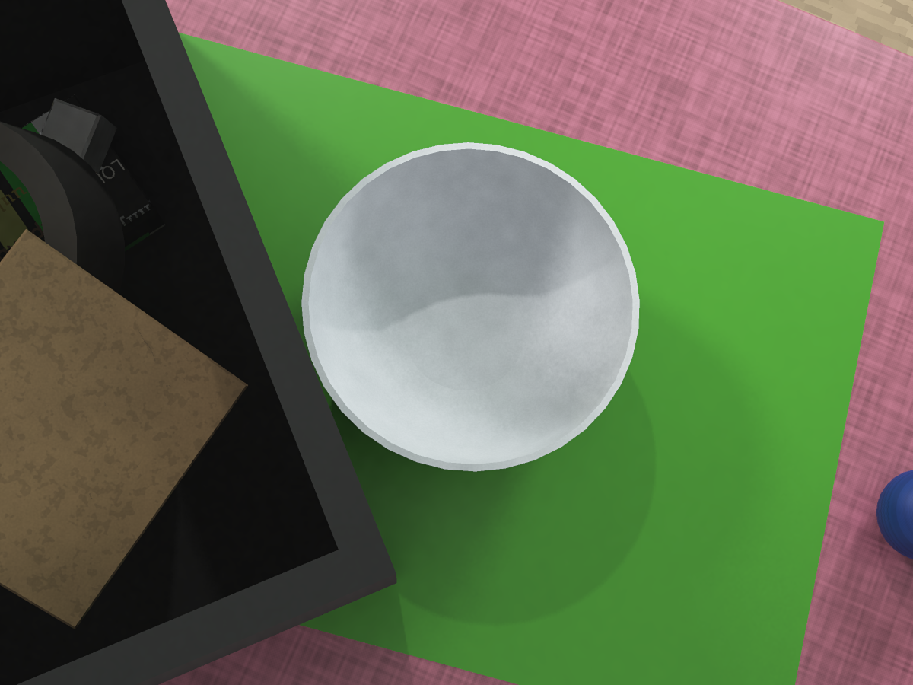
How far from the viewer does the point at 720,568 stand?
0.557 m

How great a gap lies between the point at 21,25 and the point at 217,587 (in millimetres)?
267

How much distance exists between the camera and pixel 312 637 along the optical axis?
1.775 feet

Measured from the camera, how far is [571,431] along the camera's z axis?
1.656 ft

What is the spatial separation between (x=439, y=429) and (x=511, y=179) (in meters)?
0.121

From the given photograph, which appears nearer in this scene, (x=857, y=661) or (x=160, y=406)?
(x=160, y=406)

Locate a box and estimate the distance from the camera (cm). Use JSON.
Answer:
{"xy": [89, 426], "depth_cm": 39.3}

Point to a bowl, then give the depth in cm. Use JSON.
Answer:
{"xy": [470, 307], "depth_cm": 57.3}

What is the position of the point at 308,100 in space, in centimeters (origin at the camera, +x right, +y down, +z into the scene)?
(-7.5, -12.2, 59.6)

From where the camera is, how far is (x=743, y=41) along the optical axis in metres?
0.615

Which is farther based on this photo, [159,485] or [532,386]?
[532,386]

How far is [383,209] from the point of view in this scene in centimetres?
54.9

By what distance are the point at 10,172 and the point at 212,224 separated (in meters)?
0.241

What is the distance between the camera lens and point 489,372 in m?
0.567

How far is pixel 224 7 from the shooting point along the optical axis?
0.605m

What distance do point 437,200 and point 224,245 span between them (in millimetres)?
221

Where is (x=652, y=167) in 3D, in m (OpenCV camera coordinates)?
(0.099, -0.089, 0.597)

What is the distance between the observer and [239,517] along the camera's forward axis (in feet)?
1.797
